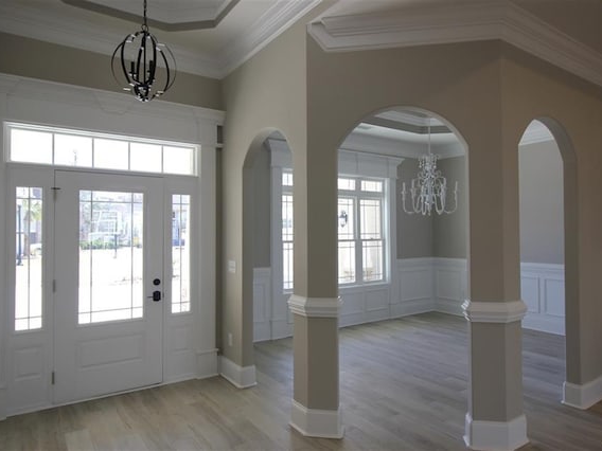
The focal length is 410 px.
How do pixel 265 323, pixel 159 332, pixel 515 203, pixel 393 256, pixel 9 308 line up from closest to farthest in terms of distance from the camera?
pixel 515 203, pixel 9 308, pixel 159 332, pixel 265 323, pixel 393 256

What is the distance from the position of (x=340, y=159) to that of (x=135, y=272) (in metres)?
3.80

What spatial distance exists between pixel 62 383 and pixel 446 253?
6377 millimetres

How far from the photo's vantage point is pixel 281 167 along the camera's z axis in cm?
616

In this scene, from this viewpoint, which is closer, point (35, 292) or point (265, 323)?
point (35, 292)

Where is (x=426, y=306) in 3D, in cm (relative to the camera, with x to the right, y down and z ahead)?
(240, 155, 782)

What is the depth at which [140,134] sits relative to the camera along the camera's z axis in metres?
4.16

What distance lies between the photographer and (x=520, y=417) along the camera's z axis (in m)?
2.97

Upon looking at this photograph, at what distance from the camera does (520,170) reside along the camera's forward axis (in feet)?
21.3

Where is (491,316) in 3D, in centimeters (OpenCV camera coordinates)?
(135, 64, 289)

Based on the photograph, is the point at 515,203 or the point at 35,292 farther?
the point at 35,292

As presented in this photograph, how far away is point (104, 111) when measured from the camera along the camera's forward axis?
3984 millimetres

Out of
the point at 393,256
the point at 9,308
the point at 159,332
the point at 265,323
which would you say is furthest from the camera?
the point at 393,256

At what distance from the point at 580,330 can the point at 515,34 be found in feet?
8.48

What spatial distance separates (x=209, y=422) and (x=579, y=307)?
11.0 ft

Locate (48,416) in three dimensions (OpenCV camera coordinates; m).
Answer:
(-2.16, 1.63, 3.58)

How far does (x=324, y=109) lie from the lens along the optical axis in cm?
324

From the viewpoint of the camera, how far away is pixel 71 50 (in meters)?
3.87

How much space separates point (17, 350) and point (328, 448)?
9.10 feet

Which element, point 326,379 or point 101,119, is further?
point 101,119

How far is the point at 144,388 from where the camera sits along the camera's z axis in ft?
13.7

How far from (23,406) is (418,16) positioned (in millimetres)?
4549

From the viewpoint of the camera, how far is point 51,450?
3.04 metres
